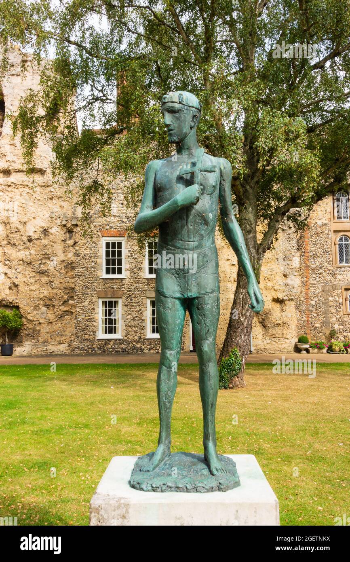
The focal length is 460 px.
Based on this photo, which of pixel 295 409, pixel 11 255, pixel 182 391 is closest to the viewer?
pixel 295 409

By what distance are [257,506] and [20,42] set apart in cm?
1103

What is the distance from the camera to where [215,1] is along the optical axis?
10.6m

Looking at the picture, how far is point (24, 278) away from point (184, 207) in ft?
61.3

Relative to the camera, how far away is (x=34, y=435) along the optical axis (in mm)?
7129

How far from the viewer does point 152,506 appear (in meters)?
2.84

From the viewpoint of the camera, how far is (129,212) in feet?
69.2

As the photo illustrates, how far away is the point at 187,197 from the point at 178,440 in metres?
4.59

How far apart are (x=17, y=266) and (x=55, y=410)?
13.2 m

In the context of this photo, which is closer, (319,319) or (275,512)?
(275,512)

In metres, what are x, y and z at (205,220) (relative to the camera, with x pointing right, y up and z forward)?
(0.22, 0.45, 3.38)

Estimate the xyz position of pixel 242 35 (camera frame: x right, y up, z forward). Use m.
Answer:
(1.61, 5.87, 11.01)

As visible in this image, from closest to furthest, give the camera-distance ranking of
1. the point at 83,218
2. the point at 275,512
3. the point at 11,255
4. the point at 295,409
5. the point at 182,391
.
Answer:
the point at 275,512 → the point at 295,409 → the point at 182,391 → the point at 83,218 → the point at 11,255

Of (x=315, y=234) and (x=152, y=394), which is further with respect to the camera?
(x=315, y=234)

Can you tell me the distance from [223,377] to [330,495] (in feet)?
22.1

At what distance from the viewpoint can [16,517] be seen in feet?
13.9

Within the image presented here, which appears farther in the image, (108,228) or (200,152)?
(108,228)

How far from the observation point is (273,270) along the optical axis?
21328mm

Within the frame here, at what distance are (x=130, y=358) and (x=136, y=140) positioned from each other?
10607 mm

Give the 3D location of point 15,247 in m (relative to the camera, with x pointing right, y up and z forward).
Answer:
(-7.25, 1.51, 20.83)

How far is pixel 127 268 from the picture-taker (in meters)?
20.9

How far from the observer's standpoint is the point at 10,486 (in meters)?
5.07

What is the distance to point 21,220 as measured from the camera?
20859 millimetres
